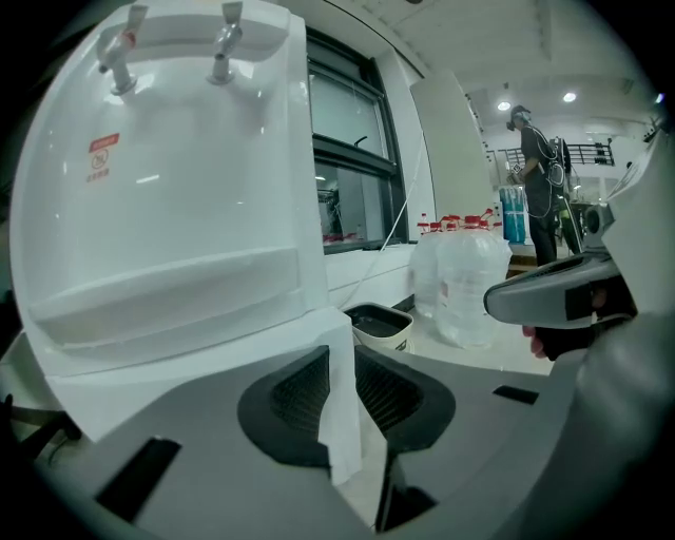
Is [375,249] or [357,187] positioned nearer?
[375,249]

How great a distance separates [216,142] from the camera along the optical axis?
0.311 ft

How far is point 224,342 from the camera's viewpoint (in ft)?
0.30

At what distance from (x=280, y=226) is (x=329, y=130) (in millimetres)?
1125

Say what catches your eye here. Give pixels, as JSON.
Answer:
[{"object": "cabinet door", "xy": [341, 412]}]

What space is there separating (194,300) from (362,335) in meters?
0.42

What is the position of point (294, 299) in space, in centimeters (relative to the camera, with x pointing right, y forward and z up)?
(-3.4, 12.2, -2.4)

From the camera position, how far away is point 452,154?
834mm

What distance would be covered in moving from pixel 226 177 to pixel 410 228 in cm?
135.2

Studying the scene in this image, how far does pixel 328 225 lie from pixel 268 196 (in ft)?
4.22

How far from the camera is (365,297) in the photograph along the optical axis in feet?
2.15

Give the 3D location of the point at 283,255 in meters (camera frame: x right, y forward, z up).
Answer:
(-0.040, 0.110, 0.010)

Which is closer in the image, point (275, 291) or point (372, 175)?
point (275, 291)

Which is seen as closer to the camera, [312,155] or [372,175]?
[312,155]

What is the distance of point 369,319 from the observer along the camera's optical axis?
1.985 feet

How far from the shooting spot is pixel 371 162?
1.03m

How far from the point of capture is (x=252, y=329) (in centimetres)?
10.2

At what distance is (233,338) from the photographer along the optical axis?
94 mm
